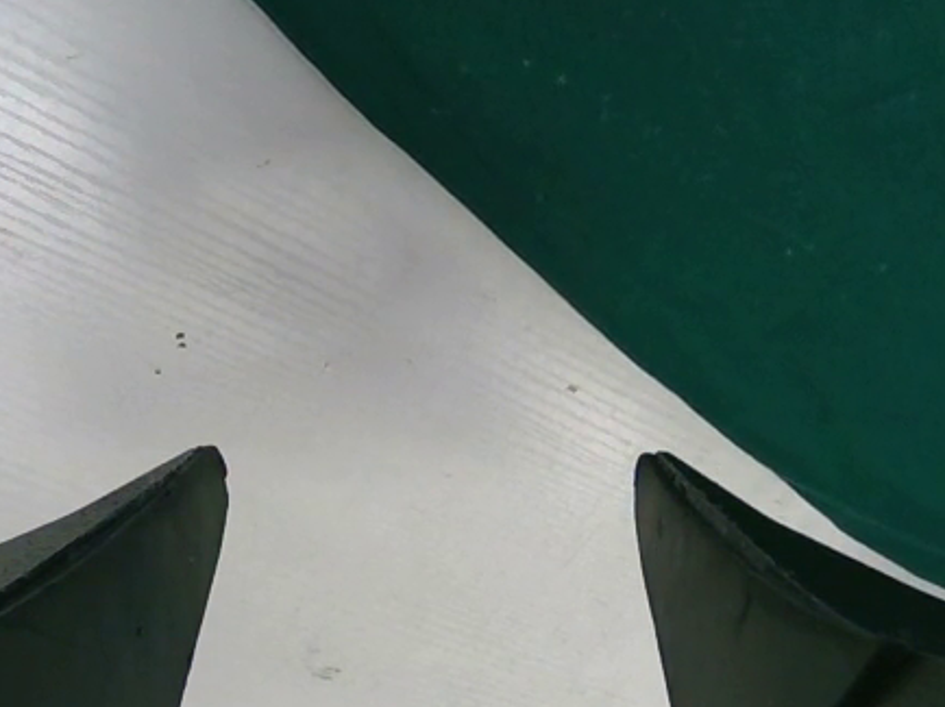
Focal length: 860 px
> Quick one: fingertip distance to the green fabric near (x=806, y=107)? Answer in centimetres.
14.4
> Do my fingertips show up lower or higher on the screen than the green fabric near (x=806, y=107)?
lower
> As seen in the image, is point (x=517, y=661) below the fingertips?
yes
